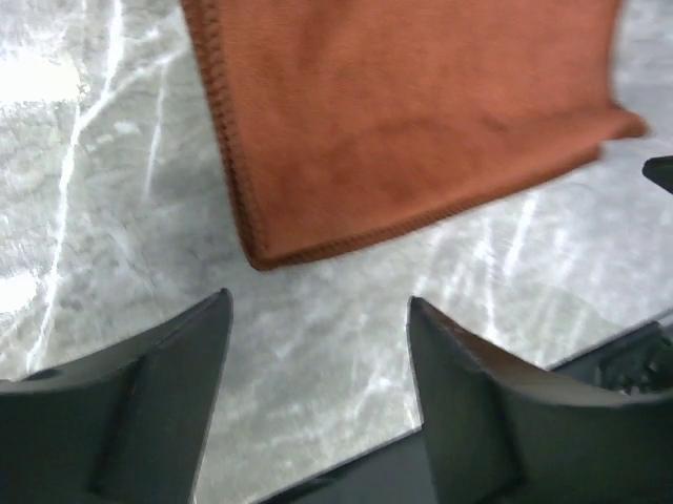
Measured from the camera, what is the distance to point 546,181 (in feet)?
1.016

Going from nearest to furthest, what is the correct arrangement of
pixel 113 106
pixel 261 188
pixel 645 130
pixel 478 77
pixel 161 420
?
pixel 161 420 → pixel 113 106 → pixel 261 188 → pixel 478 77 → pixel 645 130

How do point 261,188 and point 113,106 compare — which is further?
point 261,188

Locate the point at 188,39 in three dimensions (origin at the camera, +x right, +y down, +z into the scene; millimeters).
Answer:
(-63, -93, 175)

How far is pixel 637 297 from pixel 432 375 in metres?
0.428

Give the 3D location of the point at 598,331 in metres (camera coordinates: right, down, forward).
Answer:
(0.260, 0.076, 0.402)

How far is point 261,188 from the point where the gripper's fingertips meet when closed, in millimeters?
75

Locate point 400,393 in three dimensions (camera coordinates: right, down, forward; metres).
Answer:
(0.045, 0.096, 0.285)

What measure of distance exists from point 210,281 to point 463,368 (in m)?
0.147

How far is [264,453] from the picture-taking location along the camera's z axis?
0.790 ft

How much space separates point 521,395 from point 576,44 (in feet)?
1.031

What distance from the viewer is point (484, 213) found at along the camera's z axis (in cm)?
28.7

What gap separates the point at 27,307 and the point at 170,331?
108 mm

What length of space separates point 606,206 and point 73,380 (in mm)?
412

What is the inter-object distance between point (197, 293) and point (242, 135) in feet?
0.258

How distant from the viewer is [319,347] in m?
0.243

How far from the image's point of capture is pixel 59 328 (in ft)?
0.576

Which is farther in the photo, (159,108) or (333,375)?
(333,375)

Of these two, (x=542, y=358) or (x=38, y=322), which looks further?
(x=542, y=358)

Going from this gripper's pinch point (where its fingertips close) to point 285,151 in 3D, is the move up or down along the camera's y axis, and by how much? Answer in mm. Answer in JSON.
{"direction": "up", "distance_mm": 68}

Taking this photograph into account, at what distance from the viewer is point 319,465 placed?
264 mm

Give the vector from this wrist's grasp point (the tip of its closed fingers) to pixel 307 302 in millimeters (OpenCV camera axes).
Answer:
(-10, 10, 84)

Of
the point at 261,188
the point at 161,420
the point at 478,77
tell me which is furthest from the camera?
the point at 478,77

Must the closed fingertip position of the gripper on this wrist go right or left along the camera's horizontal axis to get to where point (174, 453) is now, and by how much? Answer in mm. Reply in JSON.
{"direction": "left", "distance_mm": 33}

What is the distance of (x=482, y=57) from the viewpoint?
0.813 ft

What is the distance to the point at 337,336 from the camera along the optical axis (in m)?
0.248

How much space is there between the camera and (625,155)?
14.12 inches
